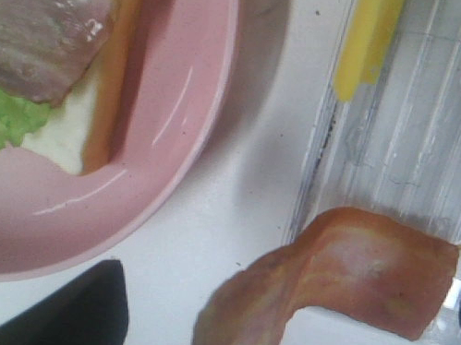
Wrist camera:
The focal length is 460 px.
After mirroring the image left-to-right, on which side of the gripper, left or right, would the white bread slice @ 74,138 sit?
Right.

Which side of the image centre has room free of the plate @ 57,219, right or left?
Right.

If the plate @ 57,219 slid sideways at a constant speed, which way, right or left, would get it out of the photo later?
Right.

